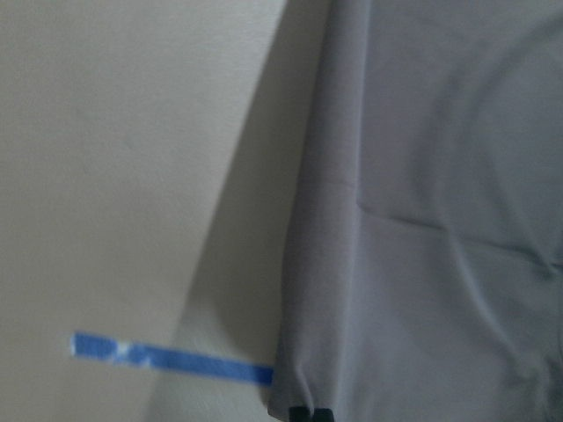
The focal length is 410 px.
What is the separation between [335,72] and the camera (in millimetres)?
202

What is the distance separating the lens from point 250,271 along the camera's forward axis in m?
0.211

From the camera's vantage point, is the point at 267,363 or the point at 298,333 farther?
the point at 267,363

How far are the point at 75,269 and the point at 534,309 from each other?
0.938 feet

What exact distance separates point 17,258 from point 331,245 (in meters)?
0.128

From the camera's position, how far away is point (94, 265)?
17.8 cm

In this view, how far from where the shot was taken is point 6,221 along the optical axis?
0.532 feet

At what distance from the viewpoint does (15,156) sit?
0.162m

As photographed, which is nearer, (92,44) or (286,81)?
(92,44)

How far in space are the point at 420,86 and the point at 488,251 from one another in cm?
11.5

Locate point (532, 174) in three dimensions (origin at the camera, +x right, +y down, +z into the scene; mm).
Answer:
(173, -27, 281)

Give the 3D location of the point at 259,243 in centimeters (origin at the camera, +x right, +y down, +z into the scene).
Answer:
(-1.2, 1.5, 21.2)

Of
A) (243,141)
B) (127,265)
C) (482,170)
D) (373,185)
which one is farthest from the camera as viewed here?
(482,170)

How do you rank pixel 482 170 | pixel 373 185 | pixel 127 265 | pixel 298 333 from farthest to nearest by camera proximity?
1. pixel 482 170
2. pixel 373 185
3. pixel 127 265
4. pixel 298 333

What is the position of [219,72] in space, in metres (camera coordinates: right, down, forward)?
(-0.030, -0.068, 0.197)

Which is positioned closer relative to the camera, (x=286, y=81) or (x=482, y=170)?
(x=286, y=81)

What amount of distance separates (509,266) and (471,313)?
0.046 m

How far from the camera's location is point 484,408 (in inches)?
10.67

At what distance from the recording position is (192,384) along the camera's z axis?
201 mm

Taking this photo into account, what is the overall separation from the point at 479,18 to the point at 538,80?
0.076 m

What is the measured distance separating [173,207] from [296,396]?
9.9cm

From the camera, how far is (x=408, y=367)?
0.241 m

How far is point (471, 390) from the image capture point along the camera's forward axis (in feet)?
0.861
